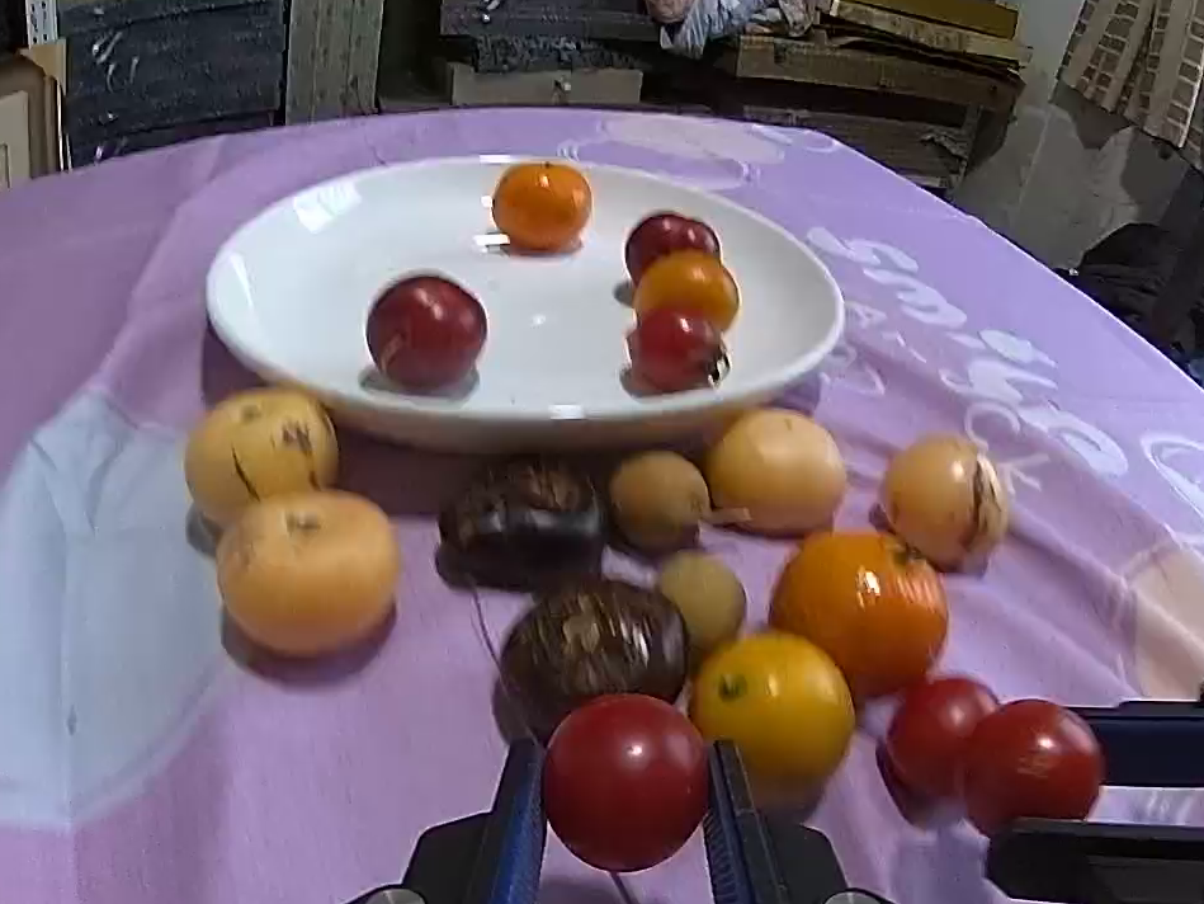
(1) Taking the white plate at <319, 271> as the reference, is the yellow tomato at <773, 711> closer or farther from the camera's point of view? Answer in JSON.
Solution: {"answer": "closer"}
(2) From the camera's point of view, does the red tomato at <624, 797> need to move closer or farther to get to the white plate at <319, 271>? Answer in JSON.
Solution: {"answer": "farther"}
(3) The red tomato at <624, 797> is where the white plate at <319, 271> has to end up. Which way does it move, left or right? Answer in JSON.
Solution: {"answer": "right"}
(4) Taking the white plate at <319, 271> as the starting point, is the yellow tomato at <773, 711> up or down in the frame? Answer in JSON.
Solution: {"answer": "down"}
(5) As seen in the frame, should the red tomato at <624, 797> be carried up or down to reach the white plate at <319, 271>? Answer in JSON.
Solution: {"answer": "up"}
